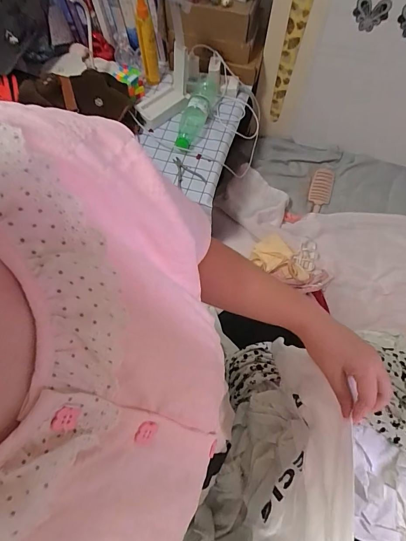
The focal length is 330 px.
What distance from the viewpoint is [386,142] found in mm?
1116

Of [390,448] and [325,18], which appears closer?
[390,448]

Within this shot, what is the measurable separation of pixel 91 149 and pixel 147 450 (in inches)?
8.34

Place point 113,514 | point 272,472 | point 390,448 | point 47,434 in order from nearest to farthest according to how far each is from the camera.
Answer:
1. point 47,434
2. point 113,514
3. point 272,472
4. point 390,448

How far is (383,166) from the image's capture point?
106.3 cm

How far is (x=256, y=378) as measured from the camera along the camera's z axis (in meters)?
0.685

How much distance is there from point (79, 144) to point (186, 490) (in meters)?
0.264

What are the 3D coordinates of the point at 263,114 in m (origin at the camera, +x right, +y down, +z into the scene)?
(0.193, -0.501, 1.063)

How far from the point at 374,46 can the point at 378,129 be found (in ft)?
0.949

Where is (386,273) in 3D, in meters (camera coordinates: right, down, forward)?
(0.543, 0.010, 0.975)

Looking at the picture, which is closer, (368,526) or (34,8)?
(368,526)

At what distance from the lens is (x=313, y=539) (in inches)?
13.37

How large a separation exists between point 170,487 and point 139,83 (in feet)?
3.152

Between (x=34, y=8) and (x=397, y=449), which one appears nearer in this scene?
(x=397, y=449)

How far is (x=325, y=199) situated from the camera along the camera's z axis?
3.490 ft

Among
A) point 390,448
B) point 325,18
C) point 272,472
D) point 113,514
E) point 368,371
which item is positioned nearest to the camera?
point 113,514

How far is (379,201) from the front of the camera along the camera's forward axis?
3.400 ft

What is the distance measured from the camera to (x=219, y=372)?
1.010 ft

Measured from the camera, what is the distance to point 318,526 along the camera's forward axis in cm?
34.3

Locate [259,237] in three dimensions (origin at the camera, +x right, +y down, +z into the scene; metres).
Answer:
(0.168, -0.096, 0.978)

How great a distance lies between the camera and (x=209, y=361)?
0.969 ft

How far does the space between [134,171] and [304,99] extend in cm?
99.9

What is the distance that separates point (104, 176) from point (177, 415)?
18.4cm
